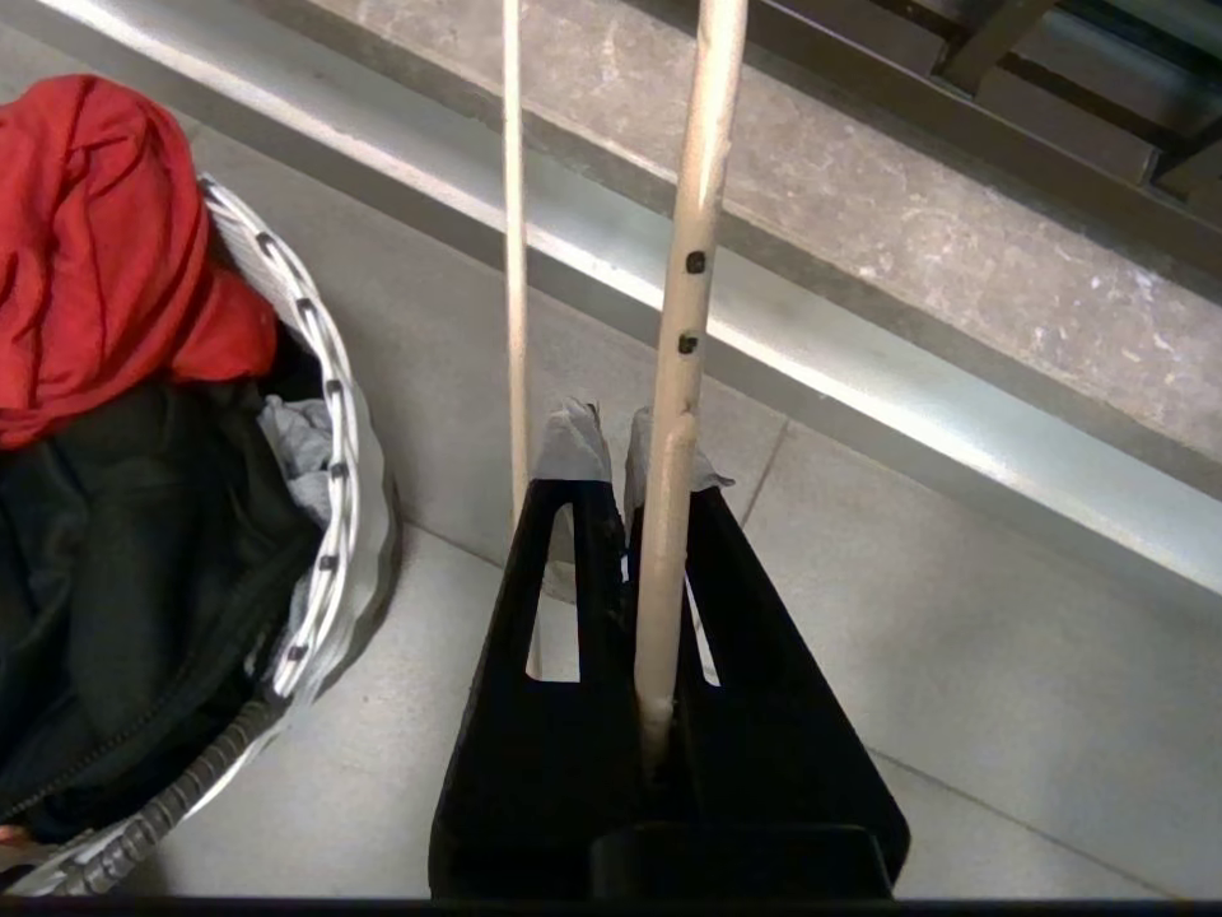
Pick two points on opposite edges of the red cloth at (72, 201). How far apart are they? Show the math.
True size ~ 12.5 cm
Edge pixels: (37, 84), (128, 388)
Apparent size = sqrt((128 - 37)**2 + (388 - 84)**2) = 317 px
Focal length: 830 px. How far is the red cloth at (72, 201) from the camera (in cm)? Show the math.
Distance = focal length * true size / apparent size = 830 * 12.5 / 317 = 32.7 cm
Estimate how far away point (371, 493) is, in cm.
36.3
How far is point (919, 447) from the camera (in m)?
0.650
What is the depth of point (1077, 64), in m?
0.424
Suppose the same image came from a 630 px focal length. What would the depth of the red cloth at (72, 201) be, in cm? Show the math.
Distance = focal length * true size / apparent size = 630 * 12.5 / 317 = 24.8 cm
